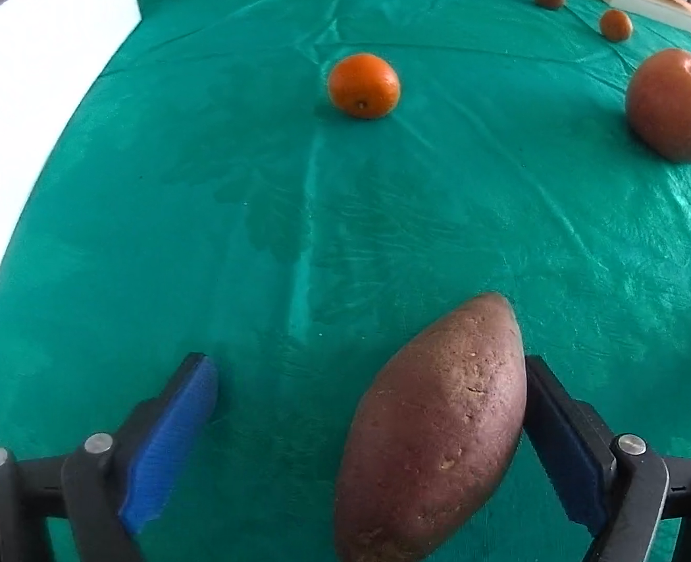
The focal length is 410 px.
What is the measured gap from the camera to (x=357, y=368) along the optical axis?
0.401 feet

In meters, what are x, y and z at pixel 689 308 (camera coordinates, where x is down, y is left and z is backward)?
(0.015, -0.141, -0.124)

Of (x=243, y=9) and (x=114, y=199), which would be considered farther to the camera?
(x=243, y=9)

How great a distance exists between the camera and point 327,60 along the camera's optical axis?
22.5 cm

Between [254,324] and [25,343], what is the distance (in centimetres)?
10.2

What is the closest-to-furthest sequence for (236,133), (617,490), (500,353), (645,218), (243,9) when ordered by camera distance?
(617,490) → (500,353) → (645,218) → (236,133) → (243,9)

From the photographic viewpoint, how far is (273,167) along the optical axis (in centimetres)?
17.2

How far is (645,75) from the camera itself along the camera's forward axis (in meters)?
0.156

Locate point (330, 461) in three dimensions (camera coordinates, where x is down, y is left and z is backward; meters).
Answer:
(0.051, 0.005, -0.107)

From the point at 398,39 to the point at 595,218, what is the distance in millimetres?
180

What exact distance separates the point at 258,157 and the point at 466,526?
0.165 metres

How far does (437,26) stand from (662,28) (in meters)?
0.347

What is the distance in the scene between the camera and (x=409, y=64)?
22.0 centimetres

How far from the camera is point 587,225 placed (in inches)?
5.85

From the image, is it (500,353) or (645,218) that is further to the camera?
(645,218)

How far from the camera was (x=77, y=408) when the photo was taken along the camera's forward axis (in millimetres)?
115

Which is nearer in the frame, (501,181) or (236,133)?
(501,181)

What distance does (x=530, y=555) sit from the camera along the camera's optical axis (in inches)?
3.43

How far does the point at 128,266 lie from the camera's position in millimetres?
146

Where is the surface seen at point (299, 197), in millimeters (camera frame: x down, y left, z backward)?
(-33, 19, -161)

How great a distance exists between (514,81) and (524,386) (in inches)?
7.84

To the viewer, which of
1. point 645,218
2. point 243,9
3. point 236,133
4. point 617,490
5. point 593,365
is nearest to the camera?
point 617,490

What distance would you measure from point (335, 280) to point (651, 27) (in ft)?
1.610
